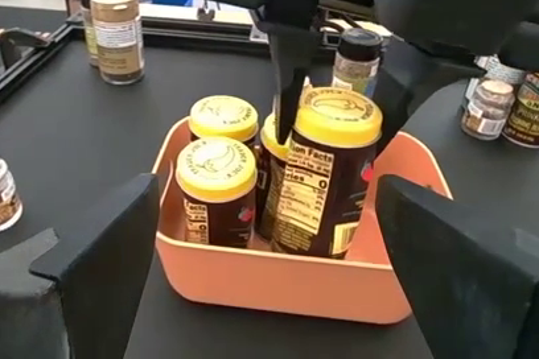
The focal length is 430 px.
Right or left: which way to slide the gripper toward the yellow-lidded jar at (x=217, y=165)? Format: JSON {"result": "left"}
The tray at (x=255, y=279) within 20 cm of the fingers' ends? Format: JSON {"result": true}
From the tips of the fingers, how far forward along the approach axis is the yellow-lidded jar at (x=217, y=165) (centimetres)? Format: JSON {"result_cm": 14.0}
